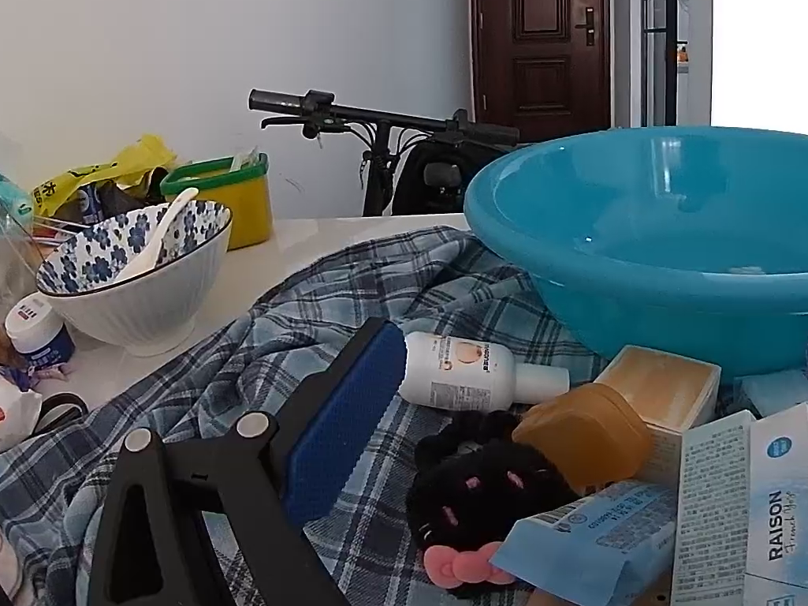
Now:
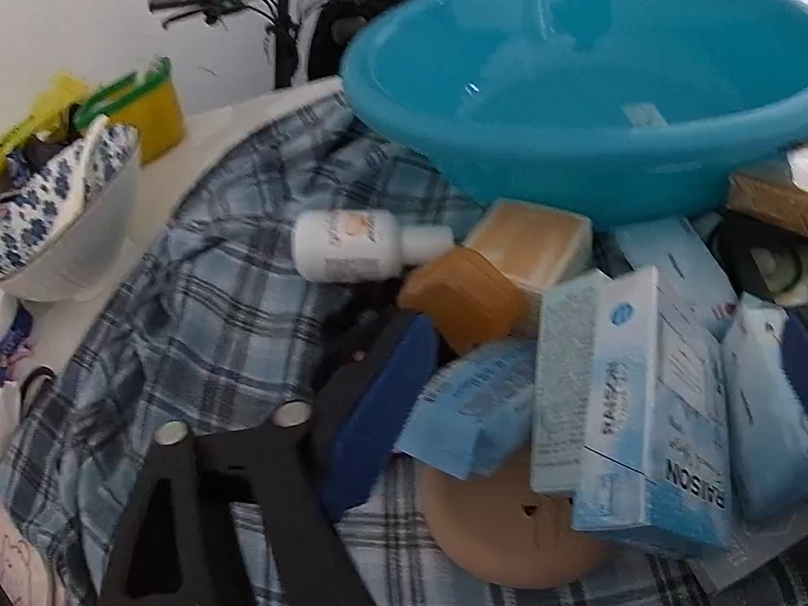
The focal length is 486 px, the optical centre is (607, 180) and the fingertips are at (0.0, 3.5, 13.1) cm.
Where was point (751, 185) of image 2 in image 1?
out of view
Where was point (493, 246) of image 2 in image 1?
[623, 388]
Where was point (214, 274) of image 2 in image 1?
[301, 372]
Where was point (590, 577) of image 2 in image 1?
out of view
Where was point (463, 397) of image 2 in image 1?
[601, 529]
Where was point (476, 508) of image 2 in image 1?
out of view
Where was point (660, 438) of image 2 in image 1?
out of view
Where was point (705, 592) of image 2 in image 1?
out of view
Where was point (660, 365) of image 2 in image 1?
out of view
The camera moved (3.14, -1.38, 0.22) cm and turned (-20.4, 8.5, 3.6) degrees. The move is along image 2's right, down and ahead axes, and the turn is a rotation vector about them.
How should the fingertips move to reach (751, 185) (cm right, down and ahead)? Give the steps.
Same point in image 1: out of view, so can't triangulate
Estimated depth ≈ 23.9 cm
Right of the camera ≈ 7.3 cm
Down from the camera ≈ 0.3 cm
Offset = (right, down, depth) − fingertips = (7.3, 0.3, 23.9) − (0.0, 3.5, 13.1) = (7.3, -3.2, 10.8) cm
Is that point where the fingertips would close? no
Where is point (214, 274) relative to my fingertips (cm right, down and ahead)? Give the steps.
Same point in image 1: (301, 372)
Lens distortion: too large to triangulate
Estimated depth ≈ 19.6 cm
Right of the camera ≈ -21.4 cm
Down from the camera ≈ 5.1 cm
Offset = (right, down, depth) − fingertips = (-21.4, 5.1, 19.6) − (0.0, 3.5, 13.1) = (-21.4, 1.6, 6.5) cm
Is that point where the fingertips would close? no
